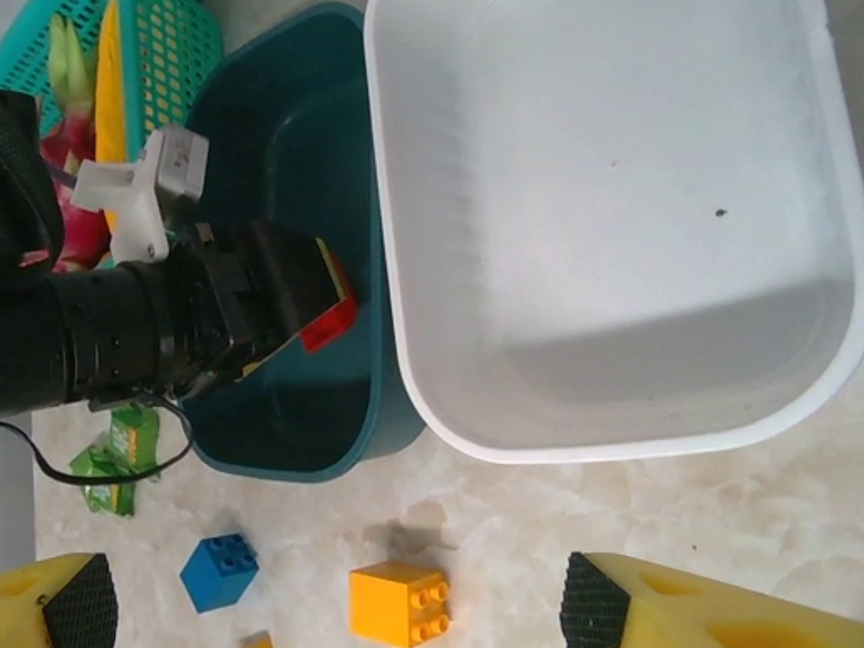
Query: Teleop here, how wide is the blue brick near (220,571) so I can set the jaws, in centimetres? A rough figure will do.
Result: 5
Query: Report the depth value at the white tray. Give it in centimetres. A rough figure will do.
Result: 28
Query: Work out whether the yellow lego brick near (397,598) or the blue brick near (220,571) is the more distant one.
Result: blue brick
